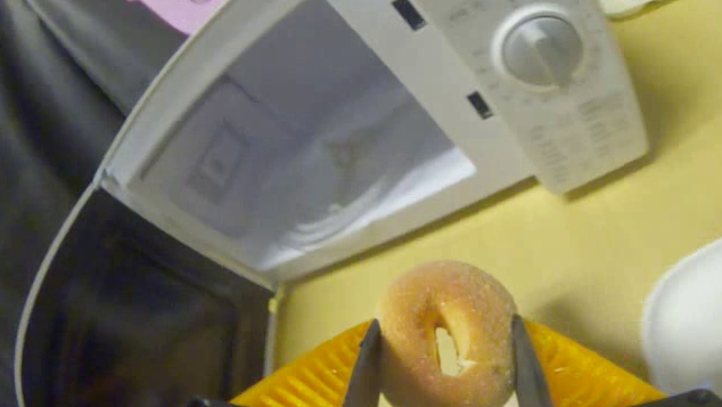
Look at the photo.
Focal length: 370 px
line length the spot at x=697, y=116 to the microwave at x=498, y=18 - 19.7 cm
the spot at x=665, y=233 ↔ the spot at x=444, y=189 distance - 16.9 cm
nearest to cam (the microwave at x=498, y=18|the spot at x=665, y=233) - the microwave at x=498, y=18
